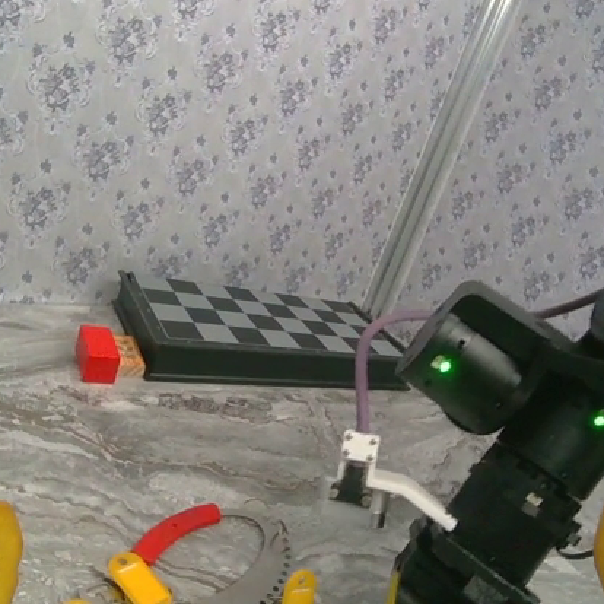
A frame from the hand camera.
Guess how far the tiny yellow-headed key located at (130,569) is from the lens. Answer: About 34.5 centimetres from the camera.
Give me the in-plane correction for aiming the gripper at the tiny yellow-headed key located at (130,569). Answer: Move the gripper 10.5 centimetres left and 21.5 centimetres down.
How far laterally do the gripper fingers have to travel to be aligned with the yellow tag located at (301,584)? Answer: Just about 0.1 centimetres left.
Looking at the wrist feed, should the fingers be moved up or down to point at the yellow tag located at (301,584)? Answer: Go down.
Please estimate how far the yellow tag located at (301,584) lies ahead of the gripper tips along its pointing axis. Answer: 17.1 centimetres from the fingertips.
